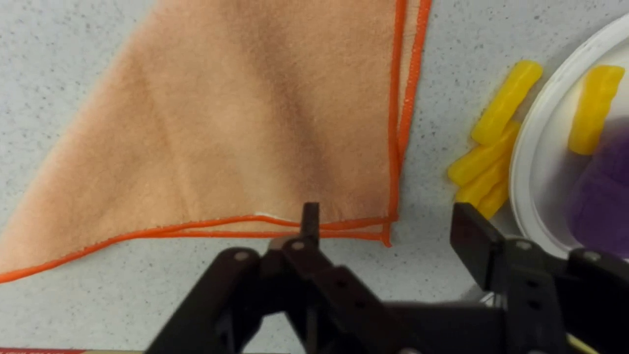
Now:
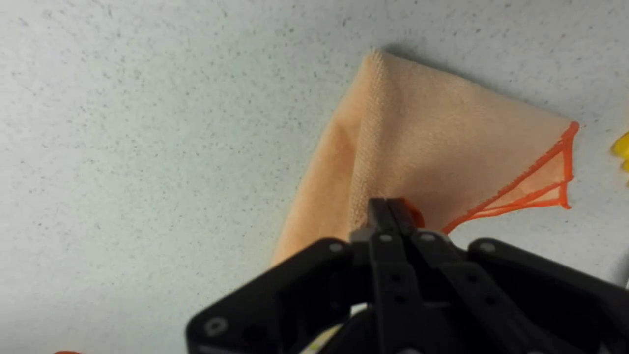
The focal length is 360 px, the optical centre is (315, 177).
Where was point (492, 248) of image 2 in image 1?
on the gripper
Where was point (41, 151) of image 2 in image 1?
out of view
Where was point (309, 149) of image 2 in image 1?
[97, 68]
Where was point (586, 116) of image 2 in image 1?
[423, 125]
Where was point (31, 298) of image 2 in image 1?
out of view
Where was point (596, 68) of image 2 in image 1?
[435, 68]
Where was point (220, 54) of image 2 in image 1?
out of view
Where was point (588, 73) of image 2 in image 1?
[428, 72]
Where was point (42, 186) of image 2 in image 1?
out of view
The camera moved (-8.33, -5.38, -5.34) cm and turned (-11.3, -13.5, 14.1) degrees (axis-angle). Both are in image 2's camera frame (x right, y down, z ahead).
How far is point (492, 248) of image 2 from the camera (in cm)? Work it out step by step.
In image 1: it moves with the camera, so can't triangulate
Depth ≈ 11.8 cm
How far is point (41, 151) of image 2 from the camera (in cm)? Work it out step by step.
In image 1: out of view, so can't triangulate
Depth ≈ 26.8 cm
